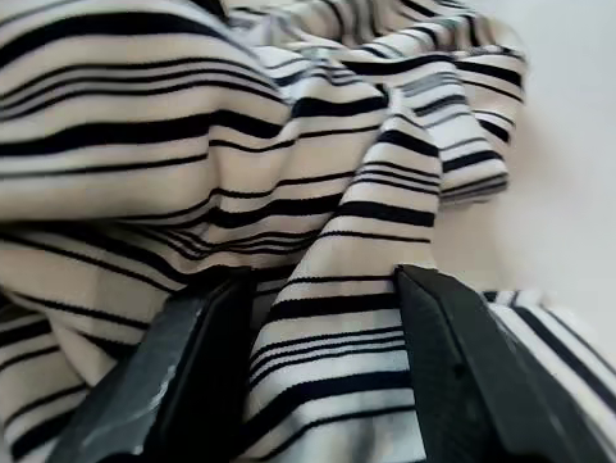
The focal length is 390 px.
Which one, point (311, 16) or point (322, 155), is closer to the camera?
point (322, 155)

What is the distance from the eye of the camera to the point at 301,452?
0.242ft

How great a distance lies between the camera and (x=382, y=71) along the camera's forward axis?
0.15 meters

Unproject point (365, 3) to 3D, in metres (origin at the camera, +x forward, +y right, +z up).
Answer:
(0.168, 0.024, 0.095)

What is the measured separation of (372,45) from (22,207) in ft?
0.44

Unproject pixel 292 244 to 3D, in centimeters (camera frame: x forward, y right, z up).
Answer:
(10.2, -0.4, -0.3)

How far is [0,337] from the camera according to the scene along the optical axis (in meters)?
0.08

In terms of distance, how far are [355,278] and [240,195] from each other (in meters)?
0.03

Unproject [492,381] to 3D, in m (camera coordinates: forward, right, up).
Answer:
(0.055, 0.027, -0.022)

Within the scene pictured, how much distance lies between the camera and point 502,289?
118 mm

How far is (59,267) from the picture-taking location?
0.253ft

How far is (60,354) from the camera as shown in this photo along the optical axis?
0.08 meters

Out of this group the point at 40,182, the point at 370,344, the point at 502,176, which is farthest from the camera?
the point at 502,176

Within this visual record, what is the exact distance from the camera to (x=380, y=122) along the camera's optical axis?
11.3cm

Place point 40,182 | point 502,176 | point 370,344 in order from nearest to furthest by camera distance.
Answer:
point 40,182
point 370,344
point 502,176

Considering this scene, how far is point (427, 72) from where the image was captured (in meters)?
0.15

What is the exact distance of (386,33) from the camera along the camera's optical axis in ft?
0.55

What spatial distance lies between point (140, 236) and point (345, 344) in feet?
0.17

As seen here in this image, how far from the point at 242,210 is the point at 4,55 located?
0.160ft

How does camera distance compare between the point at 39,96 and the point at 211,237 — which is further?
the point at 211,237

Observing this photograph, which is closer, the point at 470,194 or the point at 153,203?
the point at 153,203

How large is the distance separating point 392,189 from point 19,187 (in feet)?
0.26
